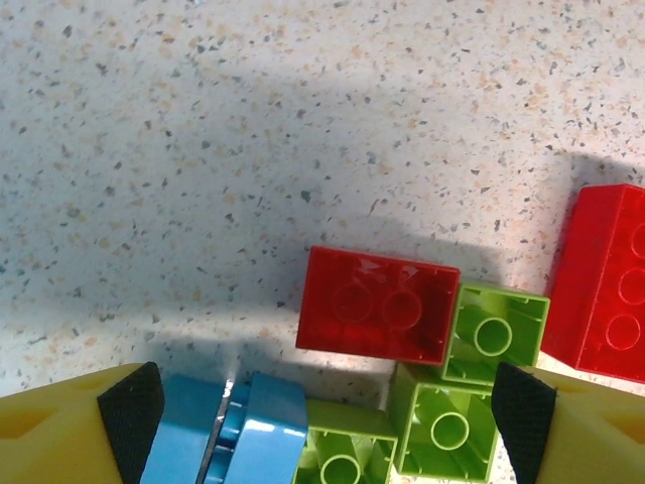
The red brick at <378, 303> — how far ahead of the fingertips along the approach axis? 0.035 meters
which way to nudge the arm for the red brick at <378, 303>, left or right right
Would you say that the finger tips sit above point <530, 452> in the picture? yes
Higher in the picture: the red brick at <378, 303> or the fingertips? the red brick at <378, 303>
